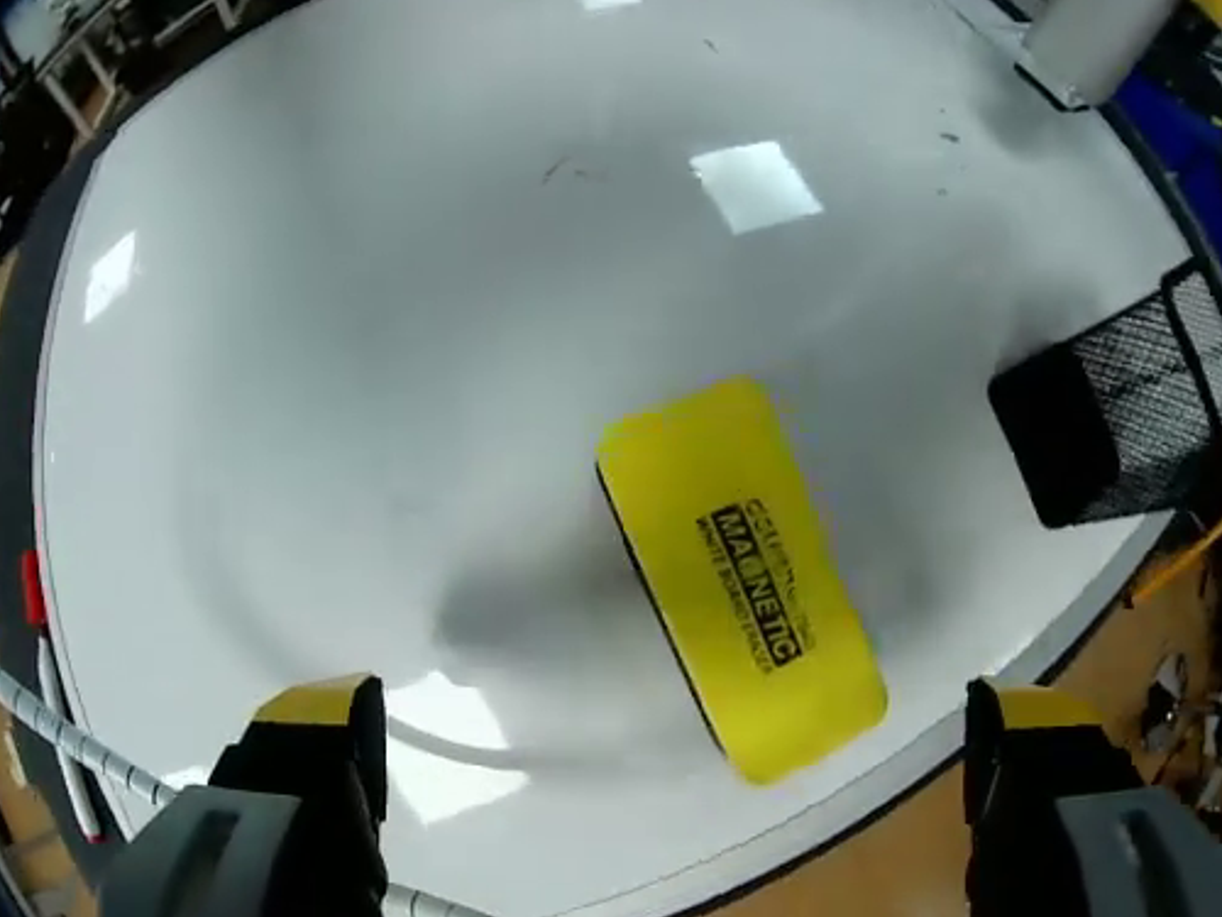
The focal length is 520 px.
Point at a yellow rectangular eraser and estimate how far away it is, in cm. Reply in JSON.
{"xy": [702, 482], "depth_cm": 13.8}
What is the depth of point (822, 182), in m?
0.195
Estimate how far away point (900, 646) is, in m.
0.161
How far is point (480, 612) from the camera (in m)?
0.145
